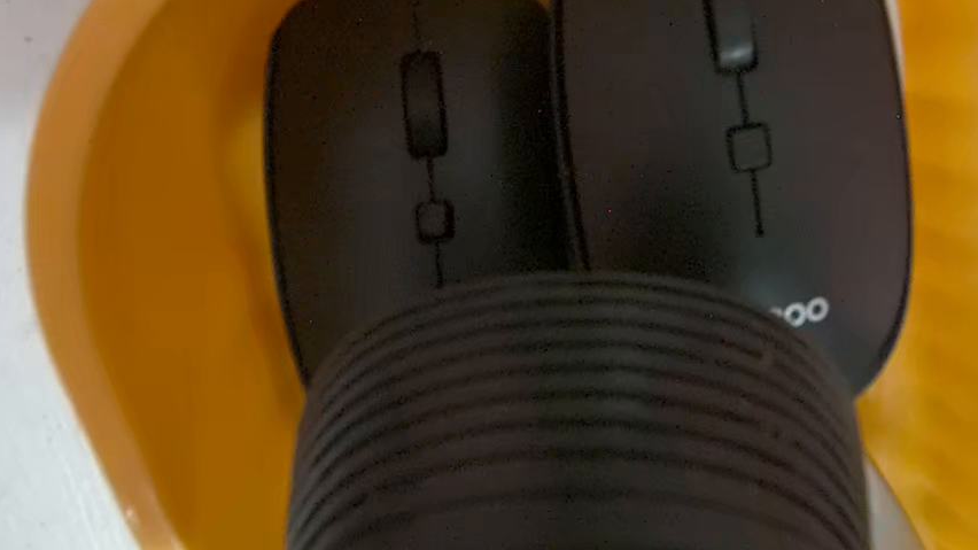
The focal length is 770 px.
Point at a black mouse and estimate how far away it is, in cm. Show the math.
Position in the image: (724, 45)
Edges: (562, 145), (903, 113)
Size in the image = √((903 - 562)² + (145 - 113)²) = 342 px
Physical size ≈ 5.4 cm
Distance from the camera = focal length · physical size / size in the image = 770 · 5.4 / 342 = 12.2 cm
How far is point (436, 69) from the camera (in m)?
0.13
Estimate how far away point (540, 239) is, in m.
0.14
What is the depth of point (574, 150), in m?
0.12
